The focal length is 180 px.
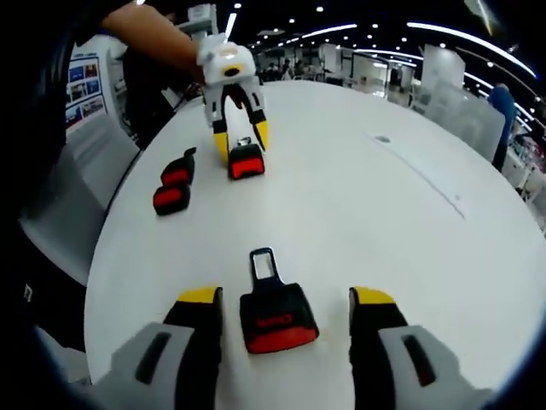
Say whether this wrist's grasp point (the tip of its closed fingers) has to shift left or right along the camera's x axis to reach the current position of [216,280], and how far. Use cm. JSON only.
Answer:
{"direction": "left", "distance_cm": 6.2}

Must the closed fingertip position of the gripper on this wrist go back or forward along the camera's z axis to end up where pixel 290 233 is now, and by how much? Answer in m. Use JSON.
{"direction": "forward", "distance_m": 0.057}

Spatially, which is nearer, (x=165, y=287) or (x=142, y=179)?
(x=165, y=287)

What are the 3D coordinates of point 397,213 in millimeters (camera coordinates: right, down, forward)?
(147, 5, 191)

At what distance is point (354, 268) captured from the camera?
0.488 ft

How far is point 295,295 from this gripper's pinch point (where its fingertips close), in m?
0.02

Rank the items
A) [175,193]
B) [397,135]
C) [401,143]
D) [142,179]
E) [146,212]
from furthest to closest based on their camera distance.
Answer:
[397,135] → [401,143] → [142,179] → [146,212] → [175,193]

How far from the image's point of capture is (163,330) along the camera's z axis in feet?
0.18

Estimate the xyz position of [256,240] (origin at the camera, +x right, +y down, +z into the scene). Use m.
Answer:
(-0.023, 0.031, 0.179)

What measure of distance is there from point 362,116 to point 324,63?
5.92m

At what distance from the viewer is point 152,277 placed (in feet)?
0.48

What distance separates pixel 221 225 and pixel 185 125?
538 millimetres

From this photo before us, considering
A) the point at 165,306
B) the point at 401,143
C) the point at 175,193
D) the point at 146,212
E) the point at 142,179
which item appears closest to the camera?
the point at 165,306

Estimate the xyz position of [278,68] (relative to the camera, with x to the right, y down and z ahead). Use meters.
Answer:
(-0.033, -4.565, 4.549)

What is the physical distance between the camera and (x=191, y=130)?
18.73 inches

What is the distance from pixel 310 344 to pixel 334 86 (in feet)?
4.78

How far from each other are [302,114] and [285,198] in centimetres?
38.5

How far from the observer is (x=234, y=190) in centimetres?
23.8

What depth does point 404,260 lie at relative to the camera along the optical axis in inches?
5.73

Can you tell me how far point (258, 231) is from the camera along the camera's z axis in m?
0.19

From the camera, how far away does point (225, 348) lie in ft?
0.34

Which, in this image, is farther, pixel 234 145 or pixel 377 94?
pixel 377 94

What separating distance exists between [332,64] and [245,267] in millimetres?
6477

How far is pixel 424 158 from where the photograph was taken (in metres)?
0.29

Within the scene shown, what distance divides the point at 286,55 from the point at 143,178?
6468mm

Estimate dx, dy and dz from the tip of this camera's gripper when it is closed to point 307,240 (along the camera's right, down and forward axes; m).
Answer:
(0.024, -0.031, 0.050)

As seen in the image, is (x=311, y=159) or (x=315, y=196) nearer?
(x=315, y=196)
